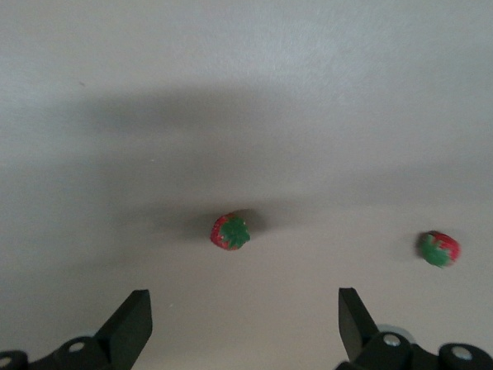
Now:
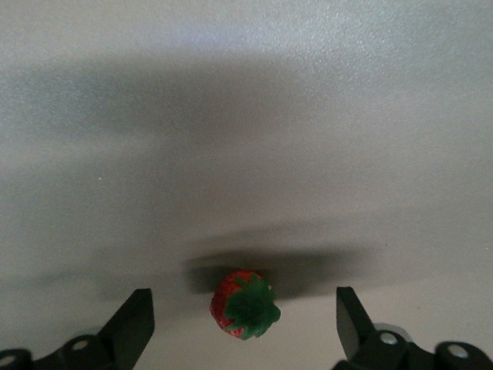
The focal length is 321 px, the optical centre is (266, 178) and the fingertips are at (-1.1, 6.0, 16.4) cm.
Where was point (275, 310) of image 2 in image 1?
[246, 234]
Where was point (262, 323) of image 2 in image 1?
[239, 240]
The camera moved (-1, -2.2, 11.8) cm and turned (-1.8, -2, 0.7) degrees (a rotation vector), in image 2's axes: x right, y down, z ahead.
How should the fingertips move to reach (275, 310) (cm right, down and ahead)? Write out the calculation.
Same point in image 1: (246, 234)
Lens distortion: small
With the camera's turn undone = (246, 234) rotated by (1.8, 2, -0.7) degrees = (258, 224)
Disparity in y = 224 - 310 = -86 px
Pixels from centre = 224 - 178 = 46 px
Depth = (focal length · move down - pixels from centre · move ahead) / disparity = (321 · (-2.2) - 46 · 11.8) / (-86) = (-706.2 - 542.8) / (-86) = -1249 / (-86) = 14.5 cm
Right of the camera = (x - centre x) · depth / focal length = (275 - 266) · 14.5 / 321 = 0.4 cm
Down from the camera = (y - centre y) · depth / focal length = (310 - 178) · 14.5 / 321 = 6.0 cm
Offset = (right, down, depth) - fingertips = (0.4, 6.0, 14.5) - (-1.1, 6.0, 16.4) = (1.5, 0.0, -1.9) cm
Would closing now pinch that exact spot? yes
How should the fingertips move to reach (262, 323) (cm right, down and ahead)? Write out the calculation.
Same point in image 1: (239, 240)
Lens distortion: small
With the camera's turn undone = (239, 240) rotated by (1.8, 2, -0.7) degrees = (251, 230)
Disparity in y = 230 - 323 = -93 px
Pixels from centre = 230 - 178 = 52 px
Depth = (focal length · move down - pixels from centre · move ahead) / disparity = (321 · (-2.2) - 52 · 11.8) / (-93) = (-706.2 - 613.6) / (-93) = -1319.8 / (-93) = 14.2 cm
Right of the camera = (x - centre x) · depth / focal length = (262 - 266) · 14.2 / 321 = -0.2 cm
Down from the camera = (y - centre y) · depth / focal length = (323 - 178) · 14.2 / 321 = 6.4 cm
Offset = (right, down, depth) - fingertips = (-0.2, 6.4, 14.2) - (-1.1, 6.0, 16.4) = (0.9, 0.4, -2.2) cm
Would closing now pinch that exact spot? yes
